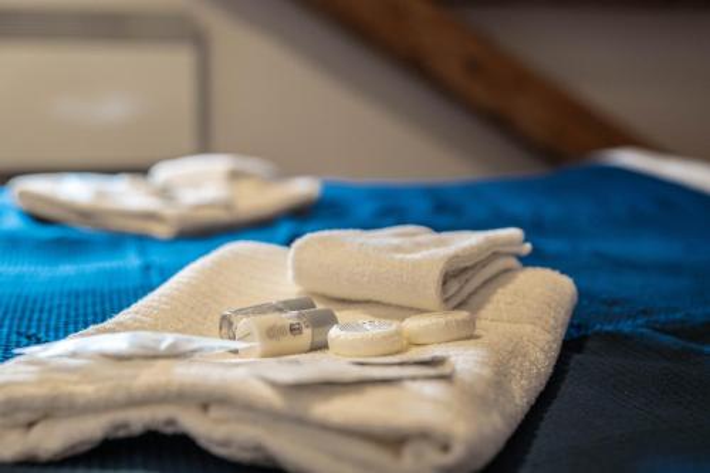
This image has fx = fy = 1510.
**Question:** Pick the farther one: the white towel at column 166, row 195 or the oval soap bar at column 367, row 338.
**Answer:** the white towel

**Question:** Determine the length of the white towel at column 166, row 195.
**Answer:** 1.0 ft

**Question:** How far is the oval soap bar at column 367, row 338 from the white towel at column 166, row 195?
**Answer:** 2.4 ft

